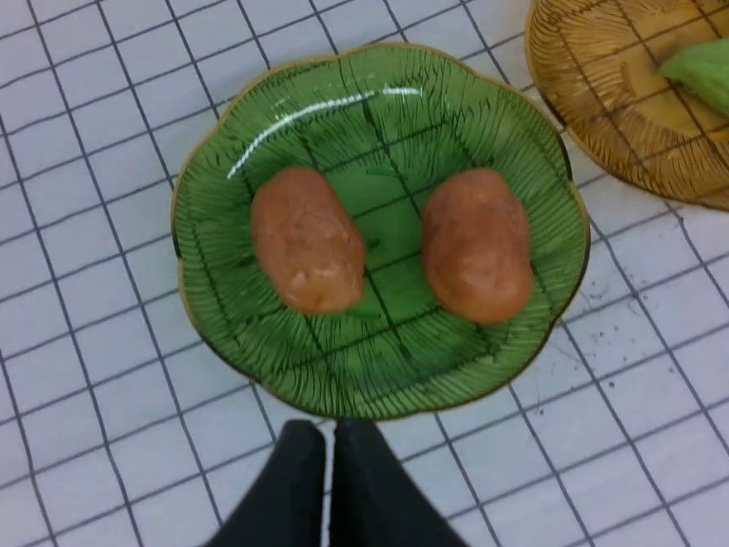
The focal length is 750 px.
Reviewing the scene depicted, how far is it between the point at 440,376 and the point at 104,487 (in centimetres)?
21.0

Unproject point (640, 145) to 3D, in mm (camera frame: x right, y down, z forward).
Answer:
(174, -81, 493)

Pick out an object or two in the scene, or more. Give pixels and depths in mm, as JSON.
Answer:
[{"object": "green plate", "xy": [209, 172], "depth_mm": 461}]

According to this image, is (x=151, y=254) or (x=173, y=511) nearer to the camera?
(x=173, y=511)

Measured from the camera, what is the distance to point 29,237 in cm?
48.3

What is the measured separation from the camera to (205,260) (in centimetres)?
45.0

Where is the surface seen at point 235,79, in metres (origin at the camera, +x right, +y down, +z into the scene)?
(-0.089, -0.134, 0.514)

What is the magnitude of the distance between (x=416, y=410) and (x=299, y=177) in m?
0.151

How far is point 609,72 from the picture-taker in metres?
0.508

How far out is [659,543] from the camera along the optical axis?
1.394 feet

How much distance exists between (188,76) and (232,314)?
17.9 centimetres

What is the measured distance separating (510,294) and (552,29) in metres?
0.190

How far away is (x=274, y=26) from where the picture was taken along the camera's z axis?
0.525 meters

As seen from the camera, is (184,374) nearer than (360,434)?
No

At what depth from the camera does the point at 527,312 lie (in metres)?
0.452

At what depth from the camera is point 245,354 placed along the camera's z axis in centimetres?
43.5

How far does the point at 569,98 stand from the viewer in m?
0.479

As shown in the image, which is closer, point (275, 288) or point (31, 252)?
point (275, 288)
